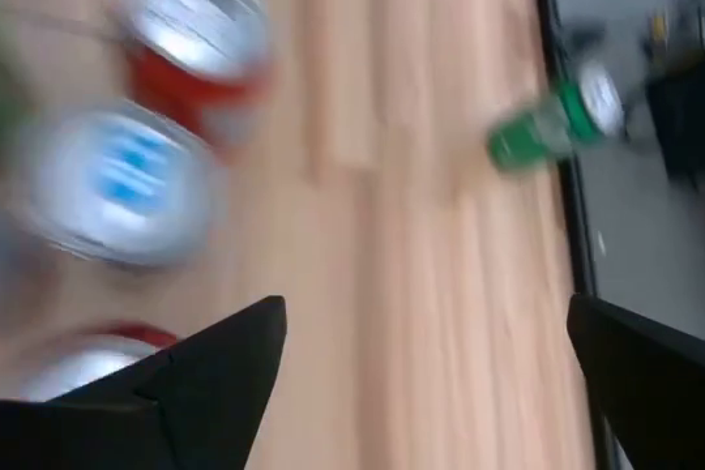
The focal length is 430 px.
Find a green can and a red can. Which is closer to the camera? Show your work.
Green can: pixel (576, 116), depth ≈ 36.8 cm
Red can: pixel (196, 50), depth ≈ 16.5 cm
Compare the depths: 16.5 < 36.8
Closer to the camera: red can
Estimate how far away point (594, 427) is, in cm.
45.9
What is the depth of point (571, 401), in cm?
45.4
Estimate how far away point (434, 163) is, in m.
0.43
